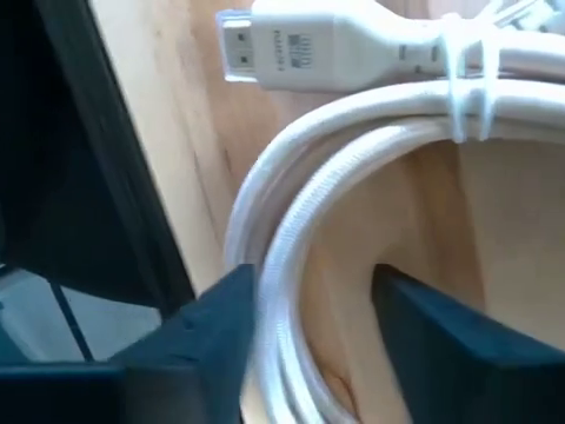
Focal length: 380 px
Relative to the camera, the white coil located at <283, 271> sits at a depth of 90 mm.
Out of the spot at pixel <466, 71> and the spot at pixel <268, 371>, closest to the camera is the spot at pixel <466, 71>.
The spot at pixel <248, 233> appears at a camera distance of 95 mm.
In camera coordinates, the spot at pixel <484, 201> has a depth of 84 mm.
The spot at pixel <539, 277> and the white coil located at <283, 271> sit about 58 mm from each other.
The actual distance between the spot at pixel <466, 71> and the spot at pixel <268, 371> is close to 82 mm.
